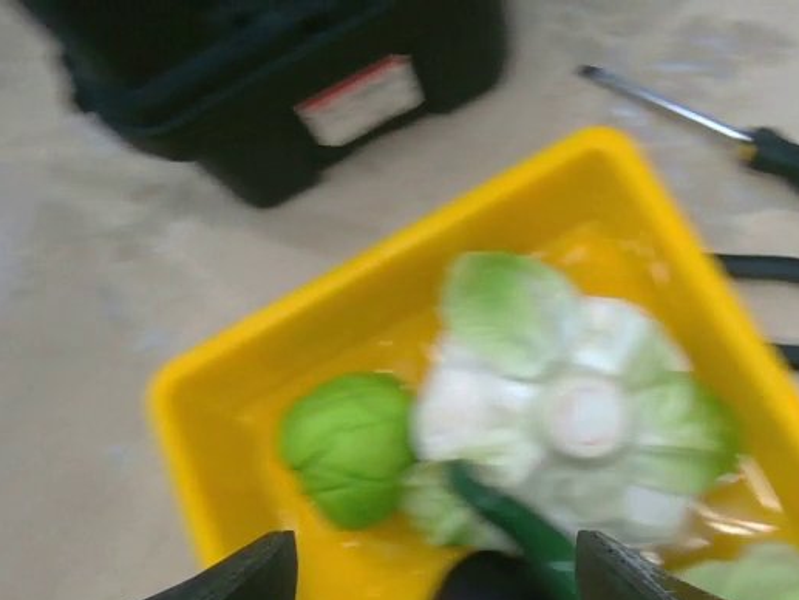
L/R of the yellow tray near (577, 207) w.r.t. gripper	right
